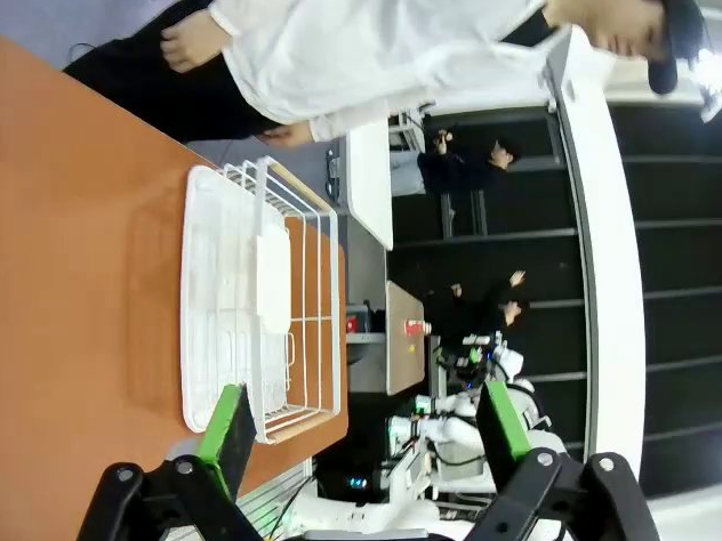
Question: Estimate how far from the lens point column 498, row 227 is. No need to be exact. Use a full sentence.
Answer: The distance from the camera to point column 498, row 227 comes out to 395 cm.

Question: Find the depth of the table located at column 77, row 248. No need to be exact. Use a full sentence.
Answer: The depth of the table located at column 77, row 248 is 40 cm.

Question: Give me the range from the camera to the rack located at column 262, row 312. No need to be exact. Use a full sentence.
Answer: The depth of the rack located at column 262, row 312 is 56 cm.

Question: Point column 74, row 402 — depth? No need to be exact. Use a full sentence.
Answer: The distance between the lens and point column 74, row 402 is 37 cm.

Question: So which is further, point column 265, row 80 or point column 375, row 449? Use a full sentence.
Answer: Seen from the camera, of point column 265, row 80 and point column 375, row 449 the further one is point column 375, row 449.

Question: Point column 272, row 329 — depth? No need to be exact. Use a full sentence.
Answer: The range from the camera to point column 272, row 329 is 60 cm.

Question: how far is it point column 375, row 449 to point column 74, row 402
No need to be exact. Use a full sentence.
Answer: The direct distance between point column 375, row 449 and point column 74, row 402 works out to 196 cm.

